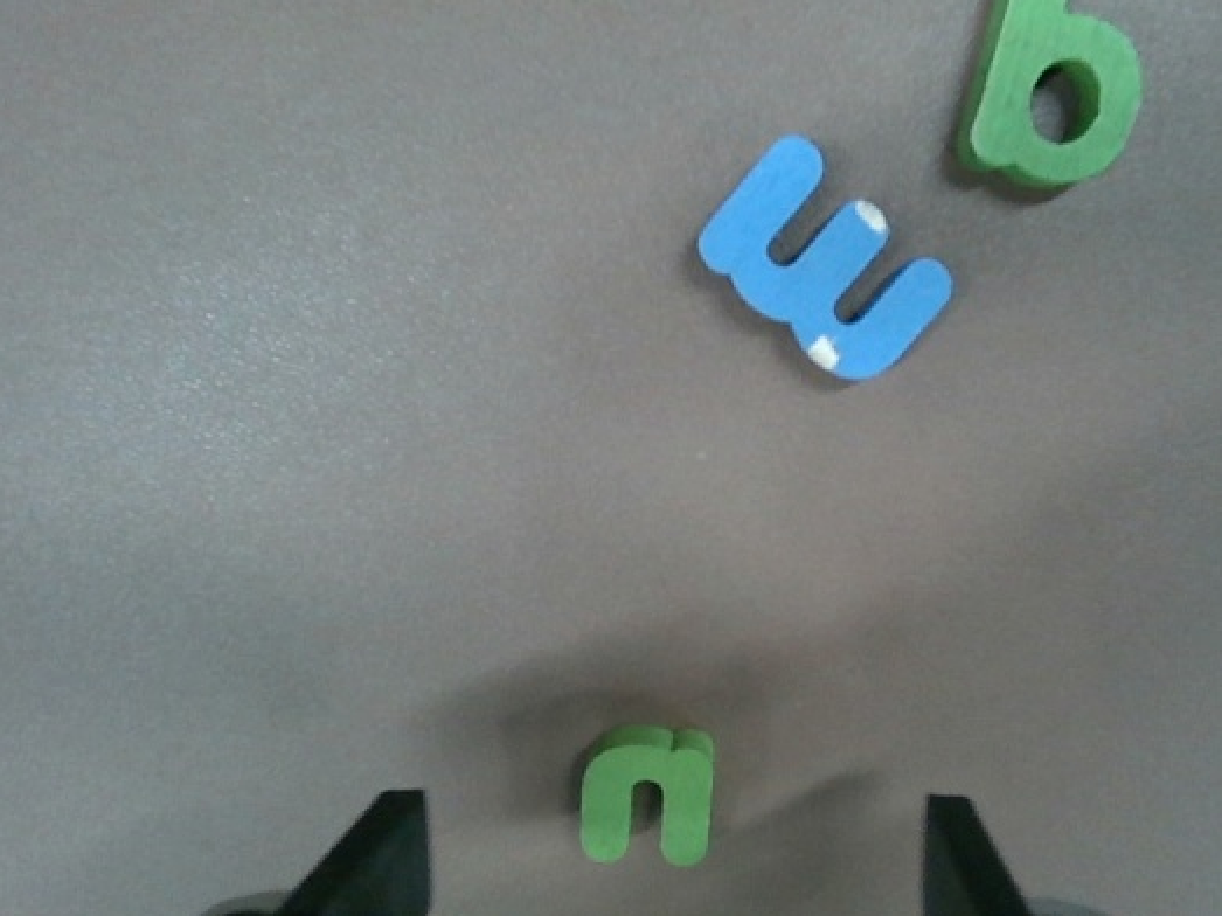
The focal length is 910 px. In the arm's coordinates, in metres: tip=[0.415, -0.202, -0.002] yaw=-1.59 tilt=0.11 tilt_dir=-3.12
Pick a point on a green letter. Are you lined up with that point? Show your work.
Green letter: at (1033, 38)
Where the gripper would land: (675, 851)
Gap right in the picture ≈ 0.057 m
Gap up in the picture ≈ 0.135 m
Picture right, in the arm's axes = (cos(yaw), sin(yaw)) = (cos(-1.59), sin(-1.59)) = (-0.019, -1.000)
Picture up, in the arm's axes = (-sin(yaw), cos(yaw)) = (1.000, -0.019)
Move = gap right * picture right + gap up * picture up = 0.057 * (-0.019, -1.000) + 0.135 * (1.000, -0.019) = (0.134, -0.060) m
Goal = tip + move = (0.415, -0.202) + (0.134, -0.060) = (0.549, -0.262) m
Distance to move = sqrt(0.134^2 + (-0.060)^2) = 0.147 m
Lined up (within 0.02 m)? 0.147 >= 0.02, so no
